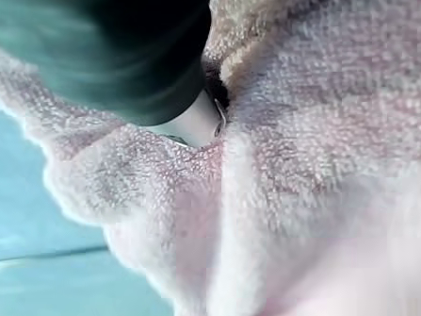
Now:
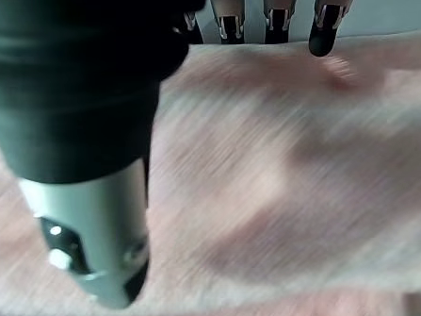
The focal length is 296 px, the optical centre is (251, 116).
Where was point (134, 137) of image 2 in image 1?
on the gripper
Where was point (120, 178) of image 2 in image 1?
on the gripper
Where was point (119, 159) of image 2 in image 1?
on the gripper
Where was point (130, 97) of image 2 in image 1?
on the gripper
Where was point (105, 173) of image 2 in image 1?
on the gripper
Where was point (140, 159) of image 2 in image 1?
on the gripper
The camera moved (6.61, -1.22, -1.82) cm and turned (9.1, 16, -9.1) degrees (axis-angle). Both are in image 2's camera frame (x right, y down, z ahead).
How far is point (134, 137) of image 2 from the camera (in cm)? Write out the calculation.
Same point in image 1: it moves with the camera, so can't triangulate
Estimated depth ≈ 6.7 cm
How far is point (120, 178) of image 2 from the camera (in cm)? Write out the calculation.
Same point in image 1: it moves with the camera, so can't triangulate
Estimated depth ≈ 6.8 cm
